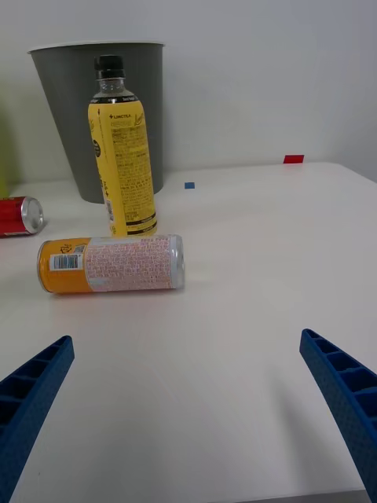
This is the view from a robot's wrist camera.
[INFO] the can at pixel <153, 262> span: 13.3 centimeters
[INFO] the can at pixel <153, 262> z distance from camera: 27.6 centimeters
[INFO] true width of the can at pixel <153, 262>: 5.0 centimeters
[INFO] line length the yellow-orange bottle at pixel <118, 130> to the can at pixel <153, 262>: 15.7 centimeters
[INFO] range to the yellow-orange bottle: 33.0 centimeters
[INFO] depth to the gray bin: 42.0 centimeters
